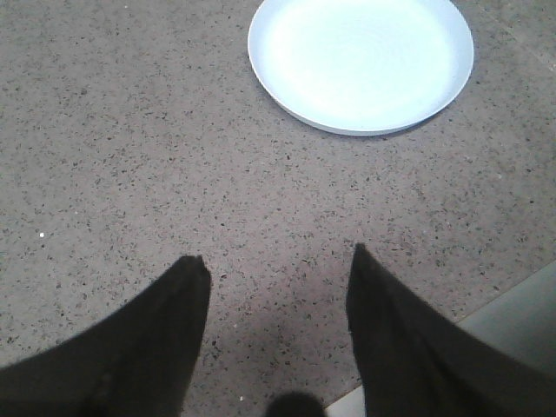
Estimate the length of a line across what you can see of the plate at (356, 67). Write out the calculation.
Actual span ≈ 17.4 cm
Opposite edges: (253, 67), (471, 67)
Span in pixels = 471 − 253 = 218 px
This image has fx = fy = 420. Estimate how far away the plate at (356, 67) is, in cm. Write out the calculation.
Depth = focal length × actual span ÷ span in pixels = 420 × 17.4 ÷ 218 = 33.5 cm
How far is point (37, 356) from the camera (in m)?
0.070
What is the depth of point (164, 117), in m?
0.346
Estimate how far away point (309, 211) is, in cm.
30.5
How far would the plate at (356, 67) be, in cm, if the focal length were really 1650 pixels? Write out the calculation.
Depth = focal length × actual span ÷ span in pixels = 1650 × 17.4 ÷ 218 = 131.7 cm
